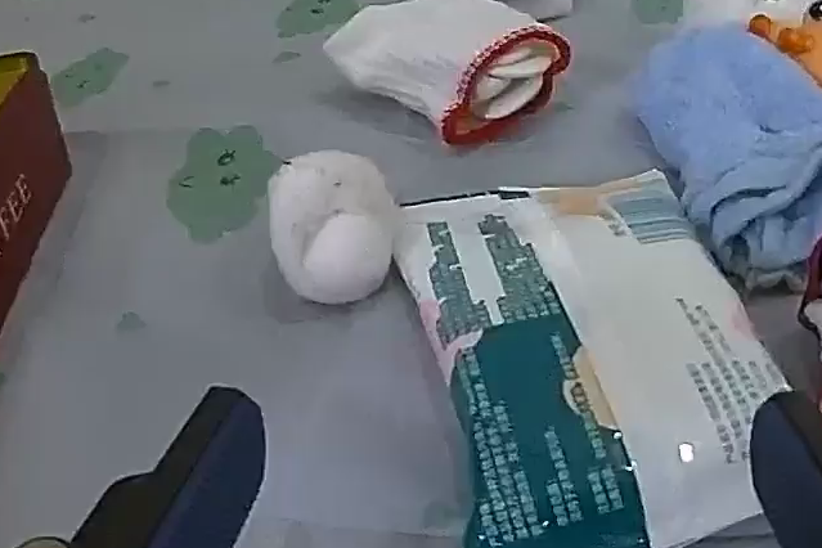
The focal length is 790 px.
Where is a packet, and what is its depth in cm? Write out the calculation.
Pixel: (607, 373)
Endpoints: (454, 407), (763, 346)
Size in the image = sqrt((763 - 454)**2 + (407 - 346)**2) = 315 px
True size ~ 7.5 cm
Distance from the camera = focal length * true size / size in the image = 790 * 7.5 / 315 = 18.8 cm
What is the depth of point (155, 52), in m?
0.39
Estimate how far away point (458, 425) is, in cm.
19.7
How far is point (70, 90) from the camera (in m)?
0.36
